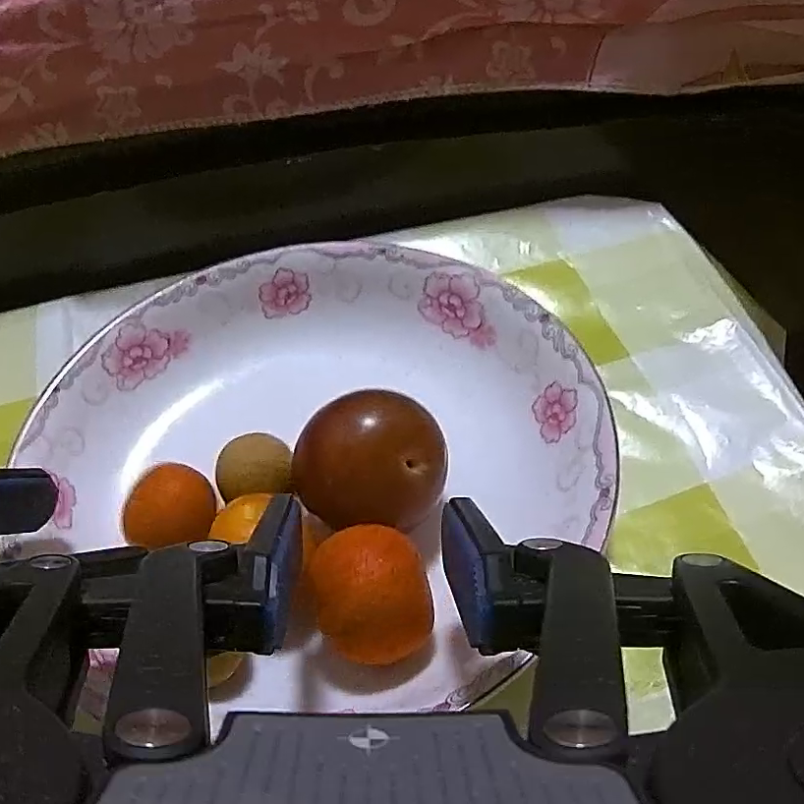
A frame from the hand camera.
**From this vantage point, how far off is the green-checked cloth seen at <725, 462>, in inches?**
about 8.4 inches

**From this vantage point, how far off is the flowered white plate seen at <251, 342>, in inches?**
about 10.5 inches

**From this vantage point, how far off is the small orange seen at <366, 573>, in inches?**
about 6.5 inches

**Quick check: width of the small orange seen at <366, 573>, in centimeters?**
about 2.8 centimeters

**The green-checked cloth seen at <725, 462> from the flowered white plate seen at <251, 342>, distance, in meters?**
about 0.172 meters

